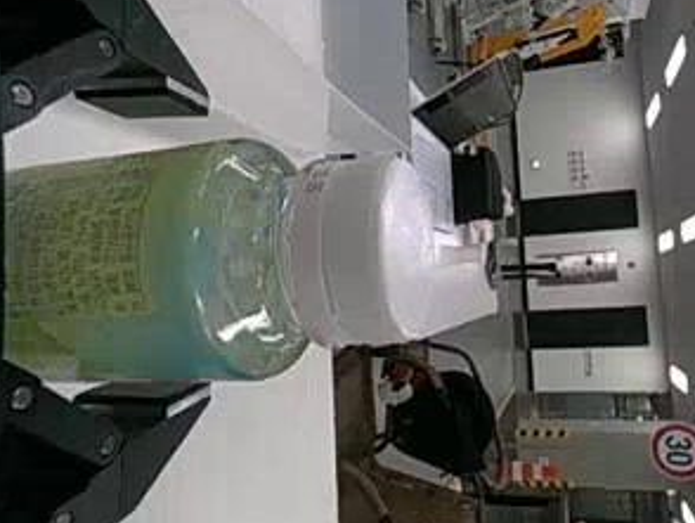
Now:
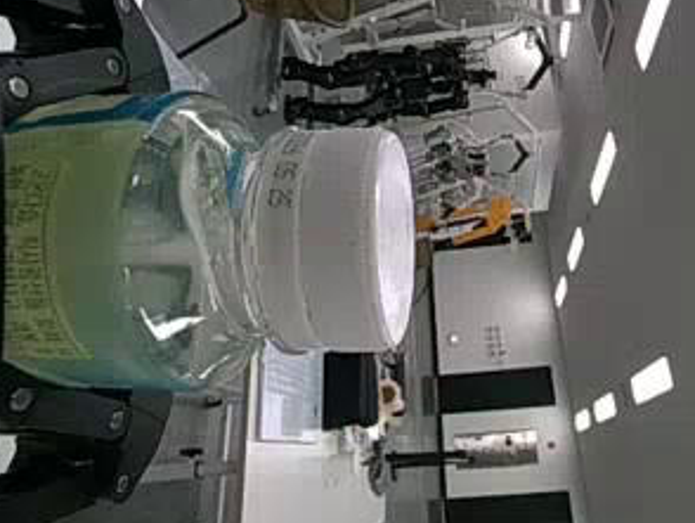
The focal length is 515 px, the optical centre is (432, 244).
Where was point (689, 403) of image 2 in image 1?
out of view
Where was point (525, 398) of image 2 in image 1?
[608, 221]
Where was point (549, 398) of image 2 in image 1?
[632, 221]
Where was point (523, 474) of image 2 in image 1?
[602, 291]
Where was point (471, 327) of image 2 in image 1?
[554, 152]
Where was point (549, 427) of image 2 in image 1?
[630, 248]
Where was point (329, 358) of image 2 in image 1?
[456, 160]
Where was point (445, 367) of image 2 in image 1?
[527, 193]
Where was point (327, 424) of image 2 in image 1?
[457, 218]
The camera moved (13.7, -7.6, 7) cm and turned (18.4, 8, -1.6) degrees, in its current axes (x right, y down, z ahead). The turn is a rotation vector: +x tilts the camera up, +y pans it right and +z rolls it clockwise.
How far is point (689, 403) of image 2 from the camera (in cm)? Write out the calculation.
Same point in image 1: out of view, so can't triangulate
Depth ≈ 378.3 cm
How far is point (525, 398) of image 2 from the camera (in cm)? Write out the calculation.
Same point in image 1: (608, 221)
Lens distortion: small
With the camera's turn undone = (608, 221) rotated by (-18.4, -8, 1.6) degrees = (534, 392)
Parallax in x = 534 - 525 = 9 px, too small to triangulate
Depth ≈ 667.3 cm
